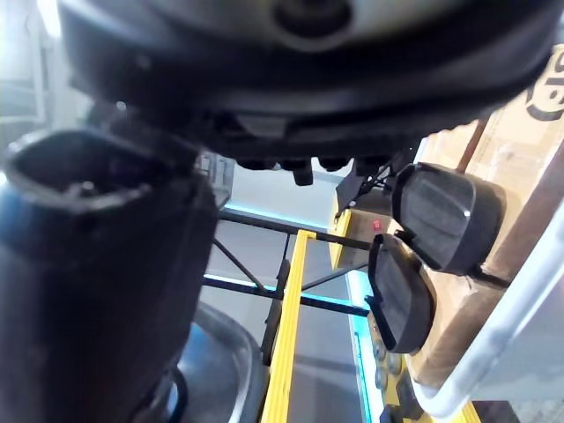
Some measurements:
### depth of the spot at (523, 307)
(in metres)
0.287 m.

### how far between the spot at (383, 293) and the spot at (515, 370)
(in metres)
0.223 m.

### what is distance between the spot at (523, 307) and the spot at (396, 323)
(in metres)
0.206 m.

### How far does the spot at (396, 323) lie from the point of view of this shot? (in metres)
0.462 m.

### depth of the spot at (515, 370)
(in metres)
0.351 m.

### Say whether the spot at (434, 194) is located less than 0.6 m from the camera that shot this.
Yes.

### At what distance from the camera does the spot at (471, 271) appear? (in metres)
0.346 m.

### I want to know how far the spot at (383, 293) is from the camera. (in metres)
0.540 m.

